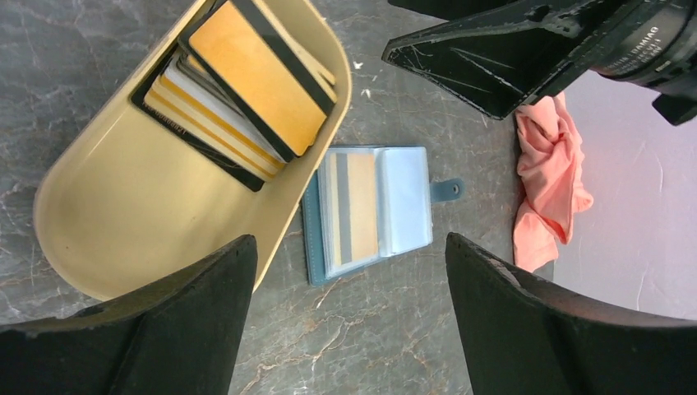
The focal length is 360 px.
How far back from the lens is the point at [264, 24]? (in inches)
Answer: Approximately 7.9 inches.
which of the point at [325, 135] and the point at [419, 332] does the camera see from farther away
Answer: The point at [419, 332], by depth.
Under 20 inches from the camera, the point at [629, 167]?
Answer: No
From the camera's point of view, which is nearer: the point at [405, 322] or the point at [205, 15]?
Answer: The point at [205, 15] sits closer.
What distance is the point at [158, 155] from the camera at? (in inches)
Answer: Estimated at 7.6 inches.
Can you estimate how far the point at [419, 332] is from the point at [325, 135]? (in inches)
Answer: 9.7 inches or so.
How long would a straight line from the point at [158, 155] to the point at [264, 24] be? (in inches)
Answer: Somewhere around 3.7 inches.
